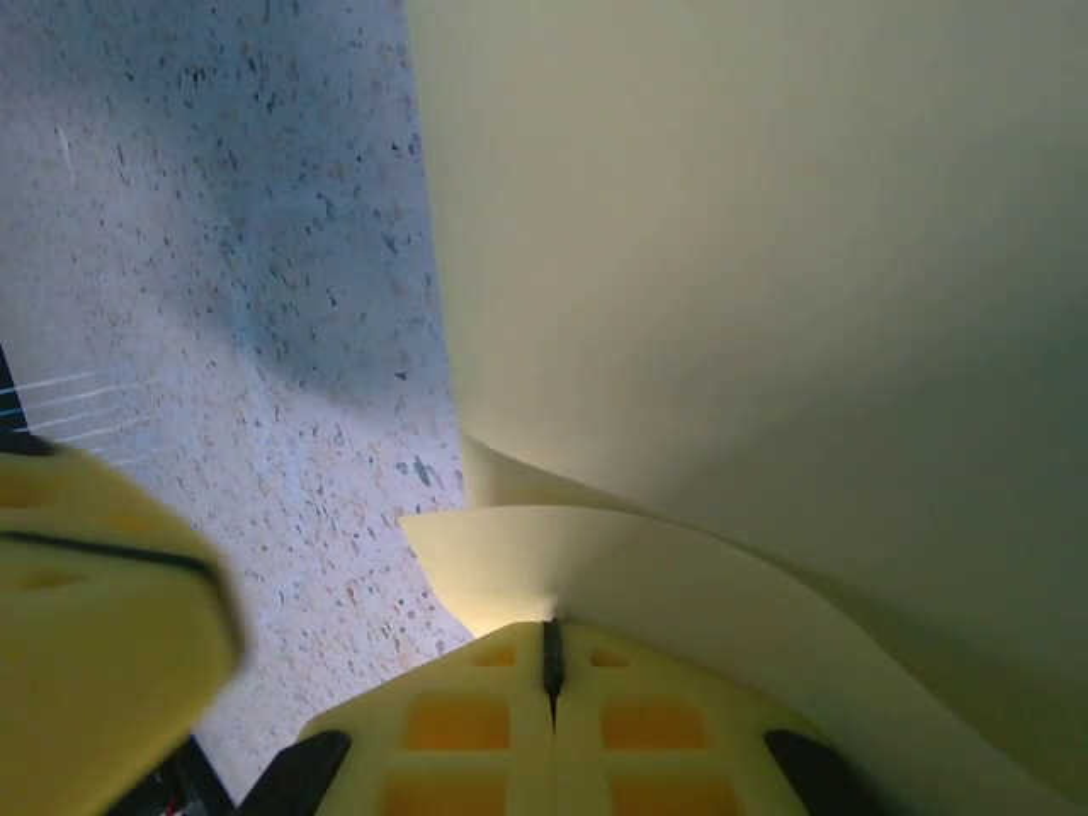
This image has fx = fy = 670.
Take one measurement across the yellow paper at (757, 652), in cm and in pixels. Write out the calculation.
Real size ≈ 8.2 cm
Edge pixels: (423, 516), (1002, 753)
Apparent size = sqrt((1002 - 423)^2 + (753 - 516)^2) = 626 px
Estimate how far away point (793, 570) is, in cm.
6.5
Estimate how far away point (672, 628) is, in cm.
7.8
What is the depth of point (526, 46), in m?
0.070
